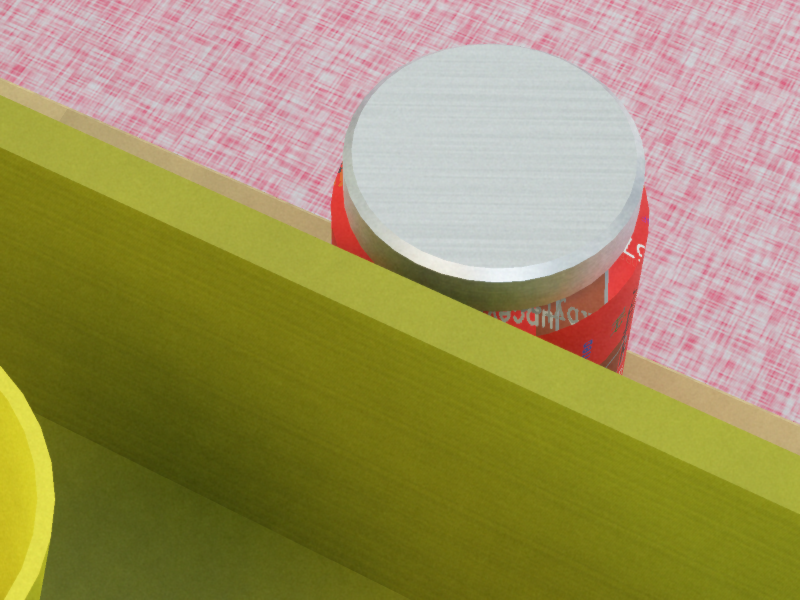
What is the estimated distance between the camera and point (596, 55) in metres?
1.74

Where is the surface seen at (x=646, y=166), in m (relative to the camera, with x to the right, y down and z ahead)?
(0.198, -0.107, 1.670)

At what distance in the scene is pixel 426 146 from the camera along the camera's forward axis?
44.9 centimetres

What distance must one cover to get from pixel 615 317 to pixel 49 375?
0.15m

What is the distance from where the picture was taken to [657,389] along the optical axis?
1.812 feet

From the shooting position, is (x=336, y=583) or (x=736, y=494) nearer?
(x=736, y=494)

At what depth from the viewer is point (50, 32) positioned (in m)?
1.74

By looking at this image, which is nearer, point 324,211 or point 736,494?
point 736,494

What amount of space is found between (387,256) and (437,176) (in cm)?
2.1

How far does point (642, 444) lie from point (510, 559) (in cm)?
7.5

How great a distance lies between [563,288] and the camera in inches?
17.31

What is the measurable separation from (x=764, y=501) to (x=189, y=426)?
15.9 centimetres

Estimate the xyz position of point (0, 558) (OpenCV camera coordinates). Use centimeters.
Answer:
(-7.8, 5.0, 40.5)

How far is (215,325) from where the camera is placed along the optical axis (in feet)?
1.50

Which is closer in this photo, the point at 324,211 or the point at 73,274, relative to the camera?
the point at 73,274

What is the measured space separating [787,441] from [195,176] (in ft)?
0.60

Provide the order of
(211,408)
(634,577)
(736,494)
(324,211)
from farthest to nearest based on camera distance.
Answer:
(324,211) > (211,408) > (634,577) > (736,494)

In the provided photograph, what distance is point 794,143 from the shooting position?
66.32 inches

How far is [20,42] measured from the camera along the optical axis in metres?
1.74

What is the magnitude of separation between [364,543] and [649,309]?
1108mm

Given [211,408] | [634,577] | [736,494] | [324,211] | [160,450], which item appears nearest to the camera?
[736,494]

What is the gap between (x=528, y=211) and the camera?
0.44 m

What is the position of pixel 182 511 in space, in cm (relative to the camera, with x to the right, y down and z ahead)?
(-5.5, 5.4, 52.7)
